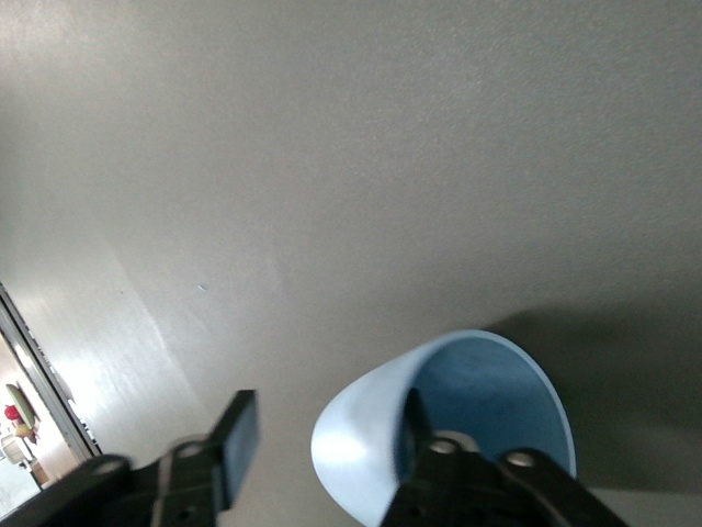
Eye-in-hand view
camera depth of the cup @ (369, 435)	15.4 cm
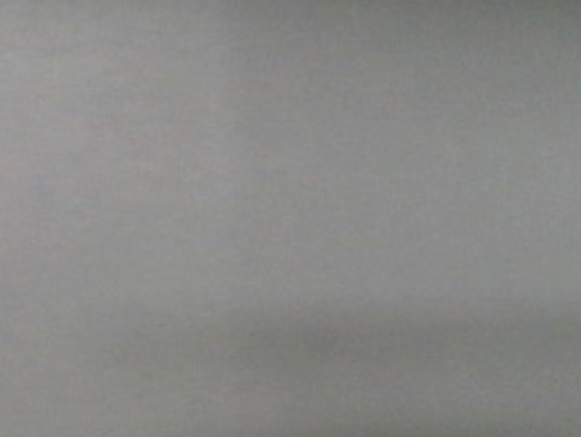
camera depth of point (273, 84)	50.4 cm
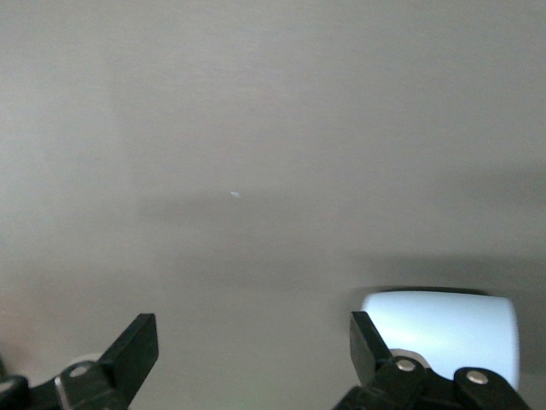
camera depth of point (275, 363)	39.0 cm
